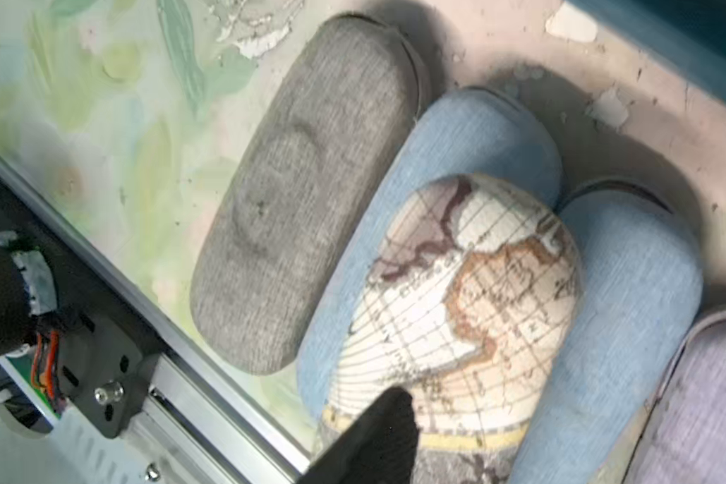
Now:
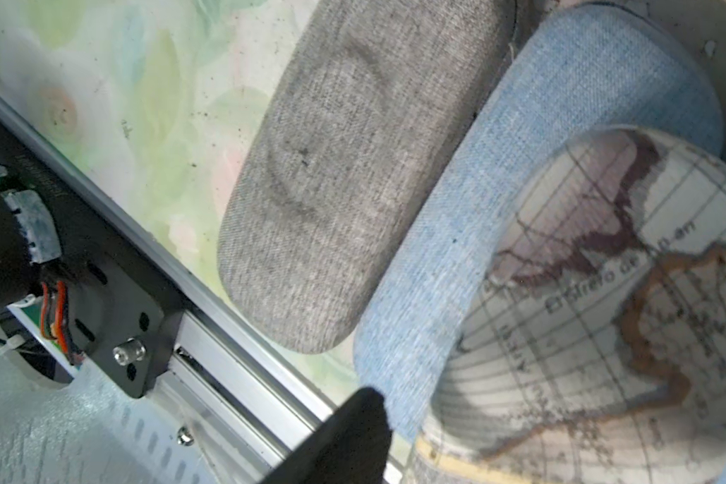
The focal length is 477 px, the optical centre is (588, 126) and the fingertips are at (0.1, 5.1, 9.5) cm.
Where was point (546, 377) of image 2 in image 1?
[403, 346]
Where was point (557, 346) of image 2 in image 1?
[408, 321]
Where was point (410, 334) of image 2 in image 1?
[335, 344]
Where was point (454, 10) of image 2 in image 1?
[369, 96]
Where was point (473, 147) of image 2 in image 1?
[383, 194]
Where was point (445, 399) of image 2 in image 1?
[340, 372]
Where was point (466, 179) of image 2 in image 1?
[377, 219]
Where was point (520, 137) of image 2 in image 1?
[412, 185]
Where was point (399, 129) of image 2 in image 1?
[331, 183]
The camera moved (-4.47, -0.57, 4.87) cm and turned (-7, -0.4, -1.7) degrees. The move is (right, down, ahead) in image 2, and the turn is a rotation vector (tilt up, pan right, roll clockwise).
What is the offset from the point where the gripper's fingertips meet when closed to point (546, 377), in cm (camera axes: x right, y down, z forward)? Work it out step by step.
In image 1: (403, 346)
Lens distortion: small
With the camera's turn undone = (403, 346) rotated by (7, 0.4, 1.7) degrees = (410, 273)
Shift in x = 410 - 546 = -136 px
Pixels from centre = 410 - 588 = -178 px
Depth = (focal length * move right - pixels from centre * move ahead) / shift = (477 * (-4.47) - (-178) * 4.87) / (-136) = (-2132.19 - (-866.86)) / (-136) = -1265.33 / (-136) = 9.3 cm
Right of the camera ≈ -0.8 cm
Down from the camera ≈ 4.6 cm
Offset = (right, down, depth) - fingertips = (-0.8, 4.6, 9.3) - (0.1, 5.1, 9.5) = (-0.9, -0.5, -0.2) cm
If I closed now, would that point be between the fingertips? yes
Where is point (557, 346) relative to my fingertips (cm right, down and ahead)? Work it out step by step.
In image 1: (408, 321)
Lens distortion: small
With the camera's turn undone = (408, 321) rotated by (7, 0.4, 1.7) degrees = (414, 250)
Shift in x = 414 - 557 = -143 px
Pixels from centre = 414 - 588 = -174 px
Depth = (focal length * move right - pixels from centre * move ahead) / shift = (477 * (-4.47) - (-174) * 4.87) / (-143) = (-2132.19 - (-847.38)) / (-143) = -1284.81 / (-143) = 9.0 cm
Right of the camera ≈ -0.6 cm
Down from the camera ≈ 3.9 cm
Offset = (right, down, depth) - fingertips = (-0.6, 3.9, 9.0) - (0.1, 5.1, 9.5) = (-0.7, -1.2, -0.5) cm
If I closed now, would that point be between the fingertips? maybe
